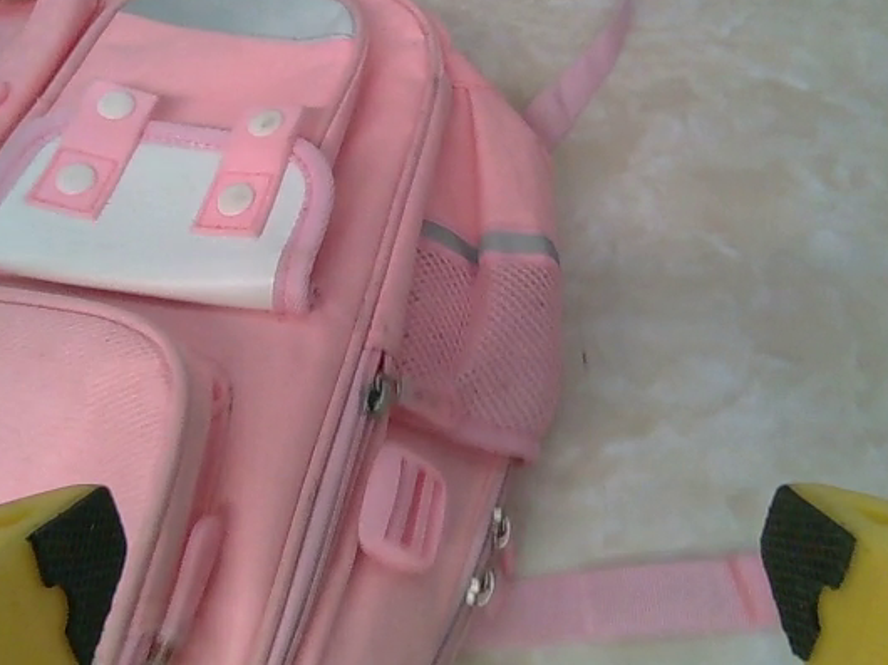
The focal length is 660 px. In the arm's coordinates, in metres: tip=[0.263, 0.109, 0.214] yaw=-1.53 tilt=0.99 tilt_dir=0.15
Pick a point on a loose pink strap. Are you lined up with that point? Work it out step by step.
Loose pink strap: pixel (625, 605)
Where the gripper would land if lowered straight down: (521, 606)
Offset right in the picture ≈ 0.042 m
Offset up in the picture ≈ -0.001 m
Picture right, in the arm's axes = (cos(yaw), sin(yaw)) = (cos(-1.53), sin(-1.53)) = (0.041, -0.999)
Picture up, in the arm's axes = (-sin(yaw), cos(yaw)) = (0.999, 0.041)
Move = offset right * picture right + offset up * picture up = 0.042 * (0.041, -0.999) + (-0.001) * (0.999, 0.041) = (0.001, -0.042) m
Goal = tip + move = (0.263, 0.109) + (0.001, -0.042) = (0.264, 0.067) m
Distance to move = sqrt(0.001^2 + (-0.042)^2) = 0.042 m
Lined up (within 0.02 m)? 0.042 >= 0.02, so no
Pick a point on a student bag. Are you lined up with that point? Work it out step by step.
Student bag: pixel (158, 397)
Where the gripper would land if lowered straight down: (521, 606)
Offset right in the picture ≈ -0.087 m
Offset up in the picture ≈ 0.043 m
Picture right, in the arm's axes = (cos(yaw), sin(yaw)) = (cos(-1.53), sin(-1.53)) = (0.041, -0.999)
Picture up, in the arm's axes = (-sin(yaw), cos(yaw)) = (0.999, 0.041)
Move = offset right * picture right + offset up * picture up = -0.087 * (0.041, -0.999) + 0.043 * (0.999, 0.041) = (0.039, 0.089) m
Goal = tip + move = (0.263, 0.109) + (0.039, 0.089) = (0.302, 0.198) m
Distance to move = sqrt(0.039^2 + 0.089^2) = 0.097 m
Lined up (within 0.02 m)? 0.097 >= 0.02, so no
